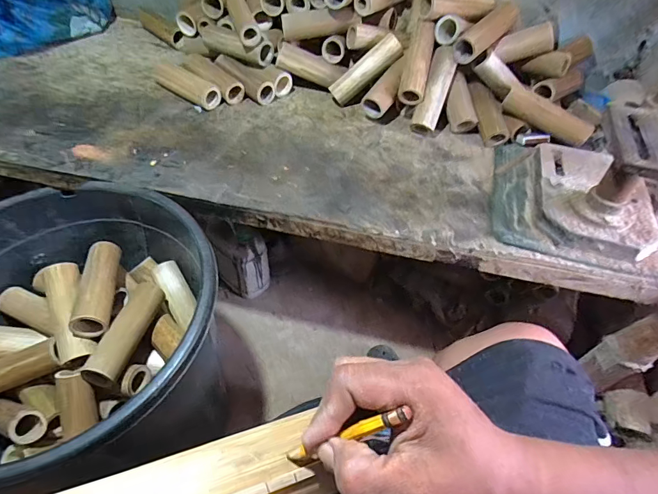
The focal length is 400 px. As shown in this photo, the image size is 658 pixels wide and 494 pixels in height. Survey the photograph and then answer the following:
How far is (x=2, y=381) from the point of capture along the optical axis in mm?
648

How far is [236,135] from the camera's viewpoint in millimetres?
846

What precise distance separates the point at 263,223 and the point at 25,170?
1.627 feet

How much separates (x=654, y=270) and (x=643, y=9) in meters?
0.648

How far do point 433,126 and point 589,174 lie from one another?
302 mm

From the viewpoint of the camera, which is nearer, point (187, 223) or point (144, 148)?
point (187, 223)

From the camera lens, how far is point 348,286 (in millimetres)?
1225

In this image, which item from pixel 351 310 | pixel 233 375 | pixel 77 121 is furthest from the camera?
pixel 351 310

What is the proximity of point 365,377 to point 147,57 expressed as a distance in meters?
1.106

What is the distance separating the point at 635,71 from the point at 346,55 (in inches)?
28.47

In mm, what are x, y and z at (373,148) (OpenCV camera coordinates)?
(92, -207, 845)

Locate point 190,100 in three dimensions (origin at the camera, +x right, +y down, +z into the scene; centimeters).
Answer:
(-31.4, -33.2, 89.7)

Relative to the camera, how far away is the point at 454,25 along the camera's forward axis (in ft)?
2.806

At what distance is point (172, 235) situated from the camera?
735 millimetres

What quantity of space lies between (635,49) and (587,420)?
93.7 cm

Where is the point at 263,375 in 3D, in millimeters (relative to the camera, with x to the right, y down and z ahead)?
(-174, 337, 1046)

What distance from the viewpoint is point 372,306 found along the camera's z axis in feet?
3.958

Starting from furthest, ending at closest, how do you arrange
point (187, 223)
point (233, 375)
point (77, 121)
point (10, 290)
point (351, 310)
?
point (351, 310) > point (233, 375) > point (77, 121) > point (10, 290) > point (187, 223)

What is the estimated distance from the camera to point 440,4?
88.5 cm

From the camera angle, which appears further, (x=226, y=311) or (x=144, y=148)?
(x=226, y=311)

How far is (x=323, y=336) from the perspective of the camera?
3.702ft

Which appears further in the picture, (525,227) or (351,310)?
(351,310)

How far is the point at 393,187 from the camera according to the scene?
0.761 m
